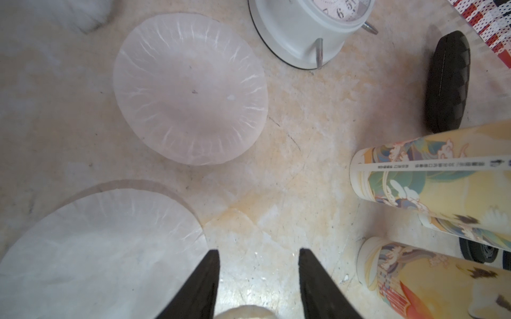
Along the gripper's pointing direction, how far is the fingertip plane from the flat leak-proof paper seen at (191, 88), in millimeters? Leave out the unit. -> 97
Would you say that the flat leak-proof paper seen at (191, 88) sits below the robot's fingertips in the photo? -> no
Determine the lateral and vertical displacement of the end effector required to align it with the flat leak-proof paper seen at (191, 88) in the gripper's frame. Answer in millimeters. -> 56 to the left, 68 up
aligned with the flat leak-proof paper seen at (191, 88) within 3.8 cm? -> no
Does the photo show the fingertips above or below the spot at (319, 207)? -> below
